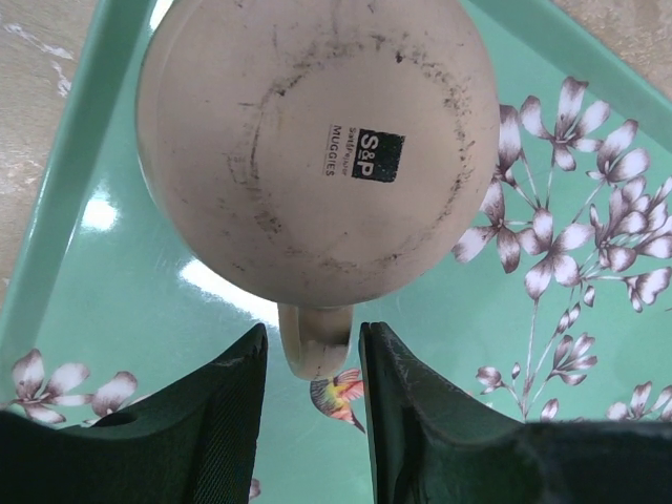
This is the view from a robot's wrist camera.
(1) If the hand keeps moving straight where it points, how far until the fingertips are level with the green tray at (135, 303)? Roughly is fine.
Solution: Around 3 cm
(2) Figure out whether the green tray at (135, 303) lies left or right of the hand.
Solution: Left
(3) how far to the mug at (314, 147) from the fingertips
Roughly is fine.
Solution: Around 7 cm
